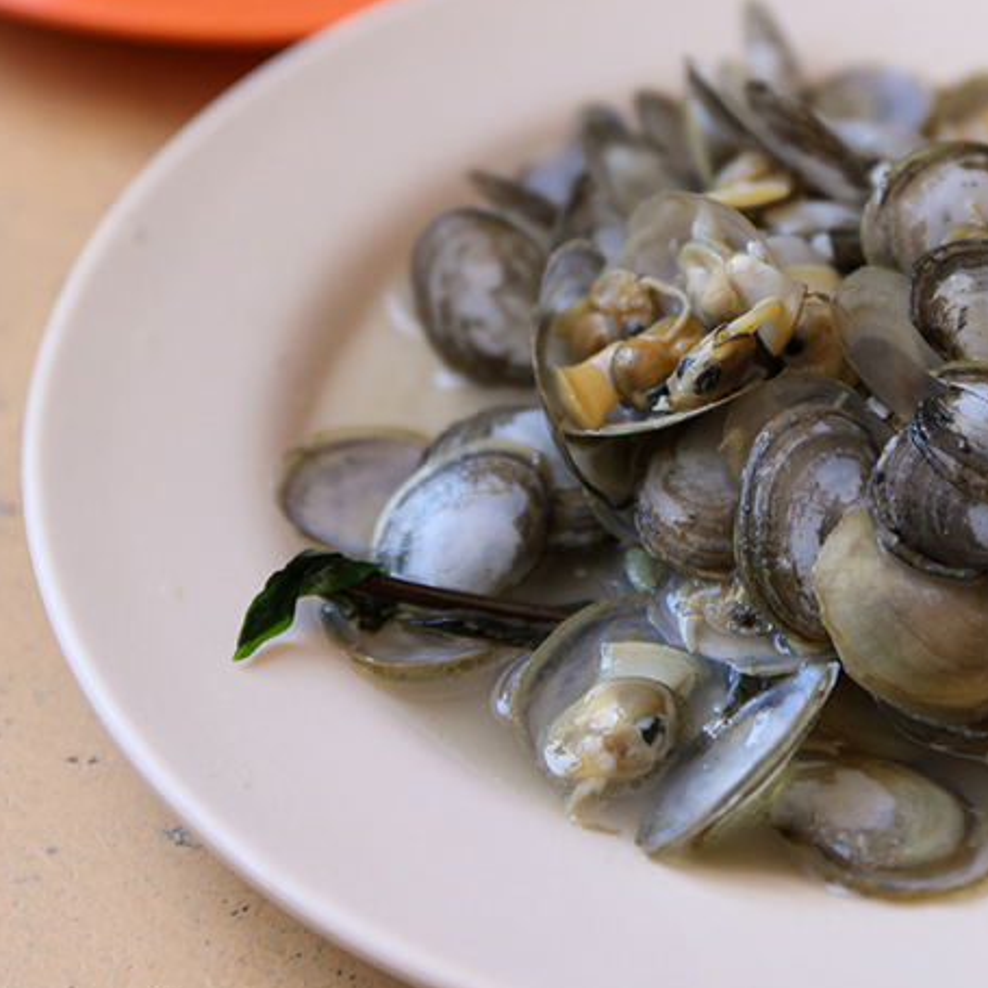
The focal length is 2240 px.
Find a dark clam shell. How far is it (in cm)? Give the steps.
Pixel: (800, 504)
Opposite edges: (769, 617), (845, 394)
Size in the image = sqrt((845 - 769)^2 + (617 - 394)^2) = 236 px
Physical size: about 3.1 cm
Distance from the camera = focal length * physical size / size in the image = 2240 * 3.1 / 236 = 29.4 cm
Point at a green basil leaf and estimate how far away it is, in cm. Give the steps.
Pixel: (292, 589)
Opposite edges: (235, 648), (359, 559)
Size in the image = sqrt((359 - 235)^2 + (648 - 559)^2) = 153 px
Physical size: about 2.1 cm
Distance from the camera = focal length * physical size / size in the image = 2240 * 2.1 / 153 = 30.7 cm
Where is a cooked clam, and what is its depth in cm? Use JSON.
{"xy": [919, 630], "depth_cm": 28.0}
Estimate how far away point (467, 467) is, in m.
0.319
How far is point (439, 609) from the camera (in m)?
0.308
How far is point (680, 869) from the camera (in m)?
0.281
